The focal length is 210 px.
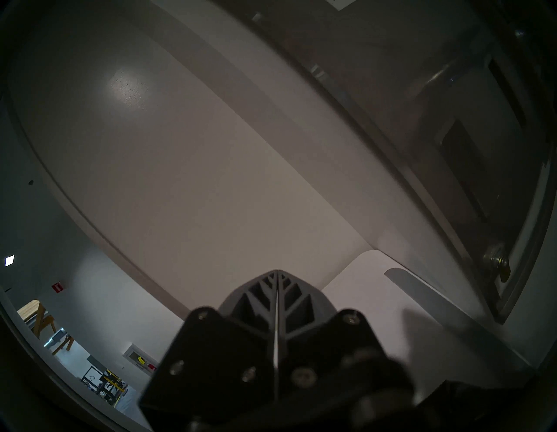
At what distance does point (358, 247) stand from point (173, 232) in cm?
45.0

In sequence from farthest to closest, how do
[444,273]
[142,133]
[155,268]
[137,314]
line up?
[137,314] → [155,268] → [142,133] → [444,273]

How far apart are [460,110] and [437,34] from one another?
0.069m

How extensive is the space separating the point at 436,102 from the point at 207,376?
0.203m

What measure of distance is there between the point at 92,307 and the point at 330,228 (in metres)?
3.154

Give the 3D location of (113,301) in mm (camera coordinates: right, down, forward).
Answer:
(-1937, 991, 2194)

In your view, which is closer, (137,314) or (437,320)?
(437,320)

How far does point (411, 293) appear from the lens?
30.2cm

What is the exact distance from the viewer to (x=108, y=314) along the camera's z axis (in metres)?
2.227

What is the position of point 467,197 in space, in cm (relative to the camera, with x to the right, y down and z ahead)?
(14.6, -1.5, 14.3)

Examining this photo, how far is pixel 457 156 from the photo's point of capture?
13.9cm

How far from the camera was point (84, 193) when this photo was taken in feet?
1.484

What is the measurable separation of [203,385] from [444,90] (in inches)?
8.65

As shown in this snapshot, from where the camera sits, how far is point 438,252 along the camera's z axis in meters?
0.171

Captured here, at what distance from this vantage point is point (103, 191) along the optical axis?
0.456 meters

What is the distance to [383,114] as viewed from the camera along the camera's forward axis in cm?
12.8

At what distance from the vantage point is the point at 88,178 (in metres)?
0.448

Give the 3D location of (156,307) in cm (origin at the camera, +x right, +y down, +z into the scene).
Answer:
(-137.5, 102.9, 222.5)

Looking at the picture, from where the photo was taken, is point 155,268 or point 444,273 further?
point 155,268

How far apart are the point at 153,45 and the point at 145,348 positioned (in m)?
3.165

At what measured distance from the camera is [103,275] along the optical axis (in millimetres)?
2120

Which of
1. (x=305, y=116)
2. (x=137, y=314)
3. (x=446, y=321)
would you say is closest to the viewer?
(x=305, y=116)
